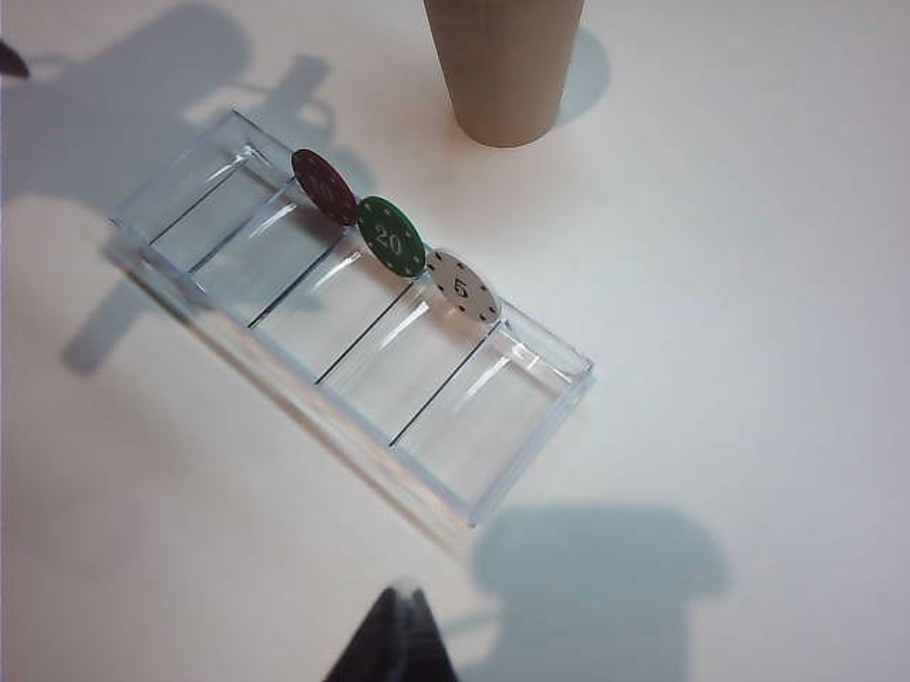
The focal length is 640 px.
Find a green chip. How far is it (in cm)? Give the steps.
Position in the image: (390, 235)
Edges: (363, 199), (418, 273)
Size in pixels = √((418 - 363)² + (273 - 199)²) = 92 px
True size ≈ 3.8 cm
Distance = focal length × true size / size in pixels = 640 × 3.8 / 92 = 26.4 cm
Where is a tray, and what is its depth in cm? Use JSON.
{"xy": [437, 401], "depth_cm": 26.6}
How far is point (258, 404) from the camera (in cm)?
27.1
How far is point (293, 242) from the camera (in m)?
0.30
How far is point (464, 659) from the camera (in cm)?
22.7
